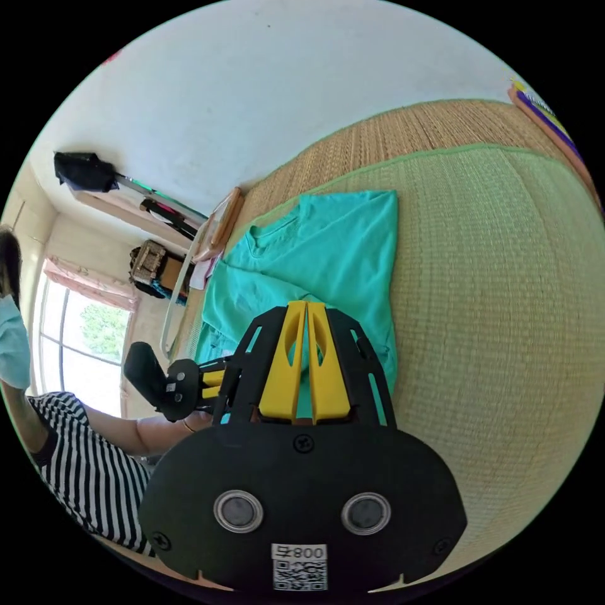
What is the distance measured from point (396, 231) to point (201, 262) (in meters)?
1.14

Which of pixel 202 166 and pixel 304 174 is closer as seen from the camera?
pixel 304 174

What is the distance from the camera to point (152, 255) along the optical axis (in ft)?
6.03

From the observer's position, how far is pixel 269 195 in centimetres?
65.1

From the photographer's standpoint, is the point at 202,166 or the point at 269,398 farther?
the point at 202,166

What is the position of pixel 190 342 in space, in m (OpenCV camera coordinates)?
(-0.573, 0.169, 0.774)

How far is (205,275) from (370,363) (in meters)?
0.97

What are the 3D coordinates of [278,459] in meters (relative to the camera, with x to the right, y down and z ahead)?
(-0.008, 0.044, 0.040)

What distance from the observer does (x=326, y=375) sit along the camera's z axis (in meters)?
0.07

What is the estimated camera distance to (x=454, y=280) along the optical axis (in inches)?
7.29

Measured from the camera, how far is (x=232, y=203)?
80.2cm

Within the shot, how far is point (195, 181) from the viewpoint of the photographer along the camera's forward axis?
832 mm

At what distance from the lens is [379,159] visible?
1.045 ft

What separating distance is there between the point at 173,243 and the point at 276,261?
2.31 metres

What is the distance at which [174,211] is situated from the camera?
1086 mm

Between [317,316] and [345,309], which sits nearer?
[317,316]

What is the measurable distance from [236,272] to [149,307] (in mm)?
3091

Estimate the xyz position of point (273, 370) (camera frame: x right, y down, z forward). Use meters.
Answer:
(-0.014, 0.027, 0.074)

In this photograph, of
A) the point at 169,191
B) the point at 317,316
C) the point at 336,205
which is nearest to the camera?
the point at 317,316

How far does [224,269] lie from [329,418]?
28.68 inches

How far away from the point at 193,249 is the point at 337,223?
45.76 inches

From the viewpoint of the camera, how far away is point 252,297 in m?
0.45

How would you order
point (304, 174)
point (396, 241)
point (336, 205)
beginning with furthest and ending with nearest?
point (304, 174) > point (336, 205) > point (396, 241)
